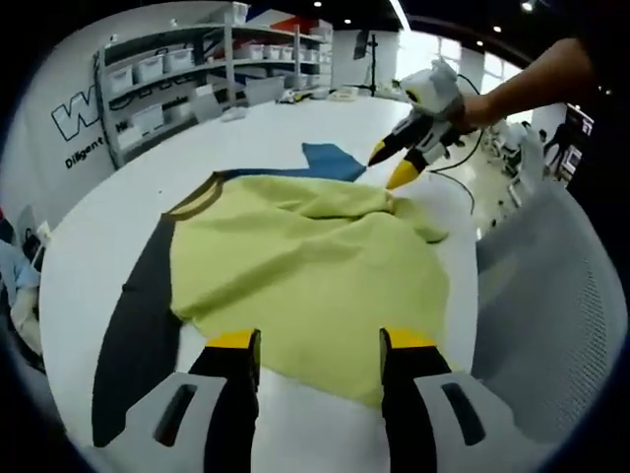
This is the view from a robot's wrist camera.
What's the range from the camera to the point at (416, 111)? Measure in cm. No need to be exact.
I'd estimate 26 centimeters.
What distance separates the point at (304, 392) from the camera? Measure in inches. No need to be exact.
I'd estimate 5 inches.
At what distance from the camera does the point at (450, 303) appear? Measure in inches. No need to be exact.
Around 7 inches.
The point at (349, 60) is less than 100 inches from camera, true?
No
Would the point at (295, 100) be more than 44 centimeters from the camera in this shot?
Yes
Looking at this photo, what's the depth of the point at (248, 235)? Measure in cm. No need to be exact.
Roughly 26 centimeters.
